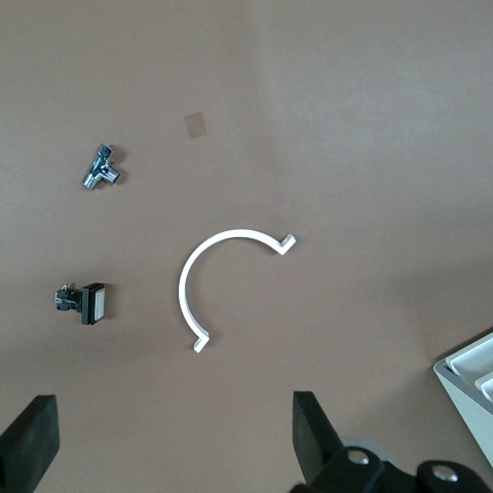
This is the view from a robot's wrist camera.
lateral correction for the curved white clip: Right by 0.109 m
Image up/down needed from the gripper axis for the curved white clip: Up
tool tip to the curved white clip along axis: 0.354 m
